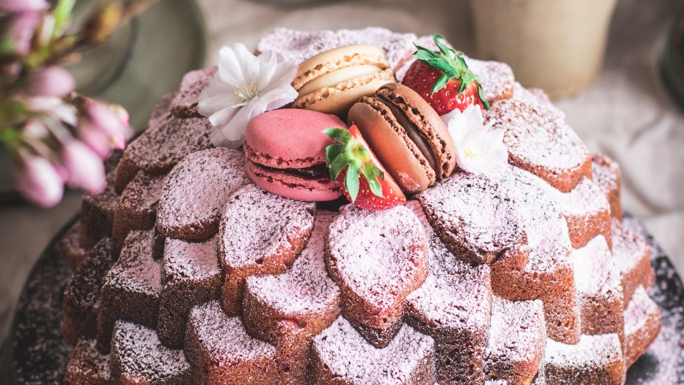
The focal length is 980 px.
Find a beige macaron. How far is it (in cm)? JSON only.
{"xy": [341, 78], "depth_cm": 39.6}
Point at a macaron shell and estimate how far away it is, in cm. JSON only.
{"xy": [345, 93], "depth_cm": 39.3}
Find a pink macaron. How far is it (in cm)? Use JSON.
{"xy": [291, 153], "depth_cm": 37.1}
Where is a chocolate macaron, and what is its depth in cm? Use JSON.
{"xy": [405, 136], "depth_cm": 37.2}
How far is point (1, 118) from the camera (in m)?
0.24
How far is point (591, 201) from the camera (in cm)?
42.5
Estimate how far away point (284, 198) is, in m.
0.39
